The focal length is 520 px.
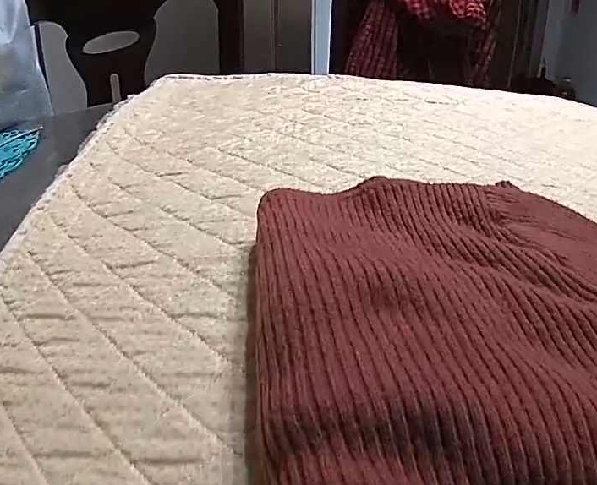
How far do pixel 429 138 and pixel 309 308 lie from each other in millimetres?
304

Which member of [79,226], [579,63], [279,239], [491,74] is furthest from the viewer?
[579,63]

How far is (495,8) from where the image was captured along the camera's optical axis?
3.069 feet

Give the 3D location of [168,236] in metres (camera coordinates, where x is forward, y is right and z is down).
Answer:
(0.300, -0.076, -0.006)

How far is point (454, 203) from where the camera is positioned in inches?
10.10

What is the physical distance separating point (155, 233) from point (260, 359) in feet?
0.524

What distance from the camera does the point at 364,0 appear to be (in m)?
1.016

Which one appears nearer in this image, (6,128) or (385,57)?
(6,128)

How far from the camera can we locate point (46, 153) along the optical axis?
1.607 feet

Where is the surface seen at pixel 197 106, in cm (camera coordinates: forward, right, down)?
(53.4, -10.7, -14.6)

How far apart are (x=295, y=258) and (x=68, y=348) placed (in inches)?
4.46

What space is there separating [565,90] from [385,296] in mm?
3266

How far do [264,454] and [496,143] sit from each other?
380 millimetres

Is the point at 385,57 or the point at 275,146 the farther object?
the point at 385,57

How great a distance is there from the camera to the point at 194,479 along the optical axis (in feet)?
0.522

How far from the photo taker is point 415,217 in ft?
0.835

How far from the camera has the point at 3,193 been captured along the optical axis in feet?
1.364

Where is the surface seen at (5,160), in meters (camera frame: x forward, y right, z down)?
(0.473, -0.298, -0.100)

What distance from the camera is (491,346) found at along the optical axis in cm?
15.2

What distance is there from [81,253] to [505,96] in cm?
49.7

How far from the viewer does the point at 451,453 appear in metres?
0.122

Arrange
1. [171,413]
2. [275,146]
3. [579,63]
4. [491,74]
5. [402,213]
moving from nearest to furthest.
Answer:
[171,413], [402,213], [275,146], [491,74], [579,63]

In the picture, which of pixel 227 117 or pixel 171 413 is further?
pixel 227 117
